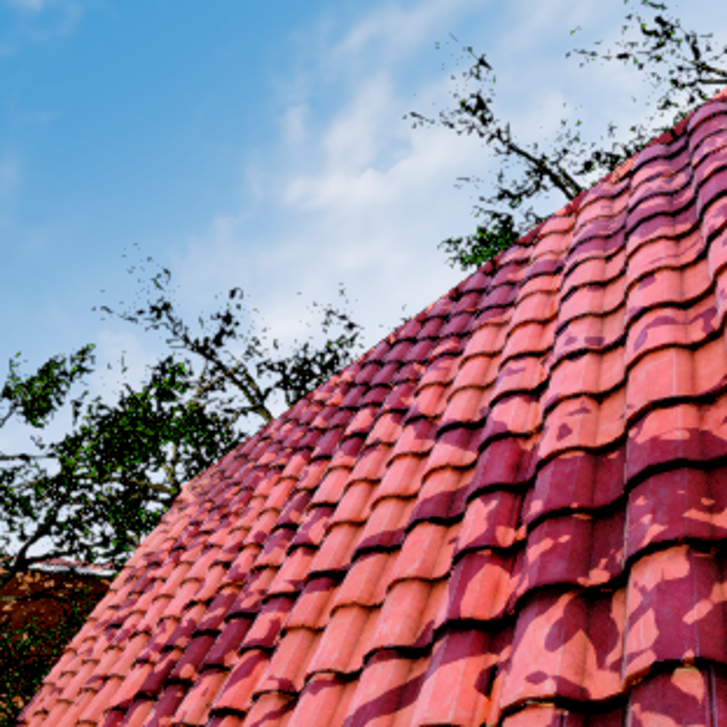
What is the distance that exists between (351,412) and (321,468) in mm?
951

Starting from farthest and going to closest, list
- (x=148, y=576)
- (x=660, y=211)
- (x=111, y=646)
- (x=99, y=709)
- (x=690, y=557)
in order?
(x=148, y=576) → (x=111, y=646) → (x=99, y=709) → (x=660, y=211) → (x=690, y=557)

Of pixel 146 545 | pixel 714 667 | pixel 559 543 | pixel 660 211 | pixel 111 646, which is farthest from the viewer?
pixel 146 545

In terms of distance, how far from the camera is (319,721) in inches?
152

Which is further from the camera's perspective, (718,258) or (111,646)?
(111,646)

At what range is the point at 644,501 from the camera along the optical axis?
3.34 metres

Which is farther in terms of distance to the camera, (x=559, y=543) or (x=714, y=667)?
(x=559, y=543)

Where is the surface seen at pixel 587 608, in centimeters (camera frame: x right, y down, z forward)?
(91, 103, 321)

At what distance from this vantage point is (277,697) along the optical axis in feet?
14.3

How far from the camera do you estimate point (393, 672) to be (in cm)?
374

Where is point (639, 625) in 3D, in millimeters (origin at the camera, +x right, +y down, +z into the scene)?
(981, 958, 2825)

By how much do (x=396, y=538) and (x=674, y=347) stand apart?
80.0 inches

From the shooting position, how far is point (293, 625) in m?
4.82

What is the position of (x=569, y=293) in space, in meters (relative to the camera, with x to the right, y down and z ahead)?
(1.49, -0.51, 5.77)

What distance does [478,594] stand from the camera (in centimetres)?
370

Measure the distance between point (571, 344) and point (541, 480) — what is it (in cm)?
125

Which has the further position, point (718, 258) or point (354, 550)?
point (354, 550)

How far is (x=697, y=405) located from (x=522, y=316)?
241cm

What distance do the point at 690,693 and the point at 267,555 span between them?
421 cm

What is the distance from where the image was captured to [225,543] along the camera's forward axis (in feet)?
24.1

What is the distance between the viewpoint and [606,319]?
5.22 meters

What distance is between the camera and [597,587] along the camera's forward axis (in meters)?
3.27

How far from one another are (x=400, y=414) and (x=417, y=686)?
3.29 meters
